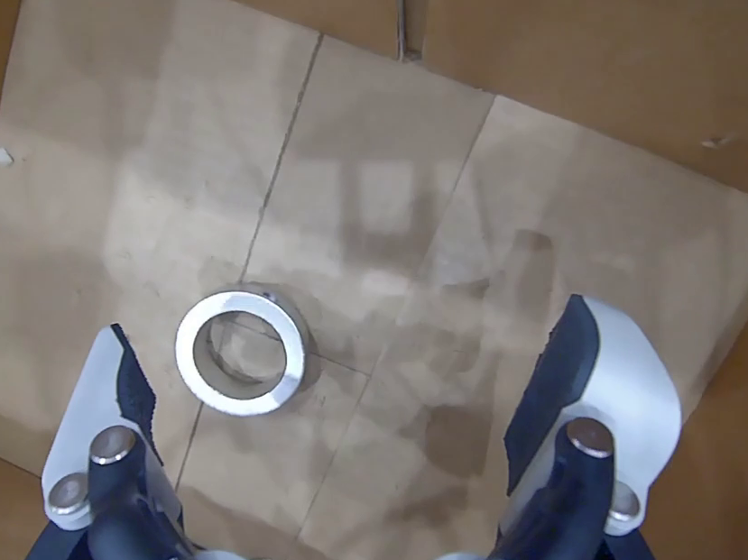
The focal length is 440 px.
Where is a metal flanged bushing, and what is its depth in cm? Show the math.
Pixel: (219, 389)
Endpoints: (175, 351), (307, 351)
Apparent size = 307 - 175 = 132 px
Actual size ≈ 5.0 cm
Depth = focal length × actual size / apparent size = 440 × 5.0 / 132 = 16.7 cm
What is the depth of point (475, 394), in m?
0.171
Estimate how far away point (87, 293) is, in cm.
18.0
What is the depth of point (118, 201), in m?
0.170
